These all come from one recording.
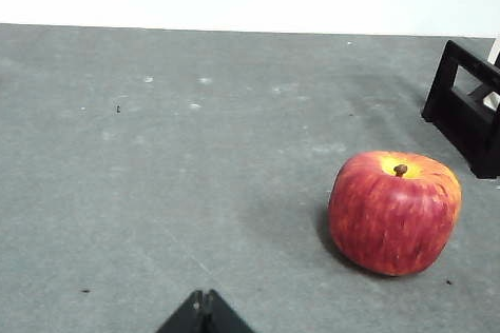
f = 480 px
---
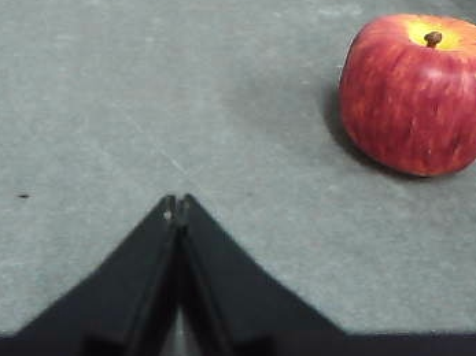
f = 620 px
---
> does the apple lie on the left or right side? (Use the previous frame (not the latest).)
Right.
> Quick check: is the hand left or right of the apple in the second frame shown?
Left.
